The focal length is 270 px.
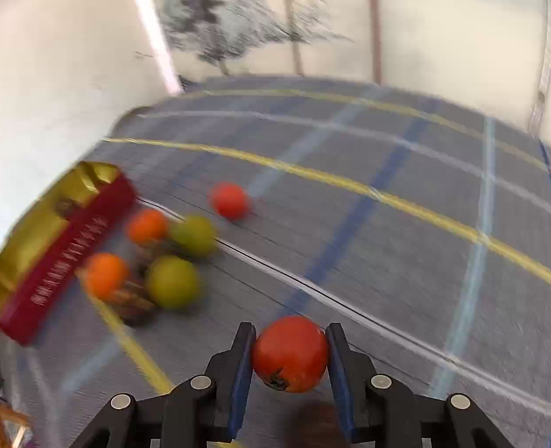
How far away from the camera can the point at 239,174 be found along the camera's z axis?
28.7 centimetres

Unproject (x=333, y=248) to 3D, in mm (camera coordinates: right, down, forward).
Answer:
(42, 18, 194)

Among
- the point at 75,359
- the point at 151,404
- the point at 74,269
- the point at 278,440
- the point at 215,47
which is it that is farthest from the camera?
the point at 215,47

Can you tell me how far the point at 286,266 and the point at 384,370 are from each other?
0.097 metres

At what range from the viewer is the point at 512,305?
12.8 cm

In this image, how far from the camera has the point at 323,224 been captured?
21.2cm

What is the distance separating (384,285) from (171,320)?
15.0 centimetres

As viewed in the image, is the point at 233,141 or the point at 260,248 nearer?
the point at 260,248

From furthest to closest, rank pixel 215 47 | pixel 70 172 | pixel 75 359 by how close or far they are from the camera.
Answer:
1. pixel 215 47
2. pixel 70 172
3. pixel 75 359

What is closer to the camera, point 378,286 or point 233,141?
point 378,286

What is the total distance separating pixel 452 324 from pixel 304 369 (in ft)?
0.366

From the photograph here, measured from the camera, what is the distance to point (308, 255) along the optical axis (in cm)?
19.3

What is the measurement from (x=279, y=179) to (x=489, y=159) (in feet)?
0.835

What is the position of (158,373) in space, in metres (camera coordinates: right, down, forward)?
(-0.079, 0.095, 0.146)

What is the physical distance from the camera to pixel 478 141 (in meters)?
0.278

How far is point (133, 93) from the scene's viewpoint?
149.6 centimetres

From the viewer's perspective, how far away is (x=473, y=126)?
1.016 ft

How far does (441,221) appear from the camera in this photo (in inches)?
7.60

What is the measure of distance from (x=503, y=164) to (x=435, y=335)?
0.253 meters

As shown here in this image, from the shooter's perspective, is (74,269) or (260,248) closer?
(260,248)

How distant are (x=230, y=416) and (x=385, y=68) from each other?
0.895m

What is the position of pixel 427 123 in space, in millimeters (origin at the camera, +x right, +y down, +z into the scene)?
(207, -147, 317)

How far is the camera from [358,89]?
1.438 feet
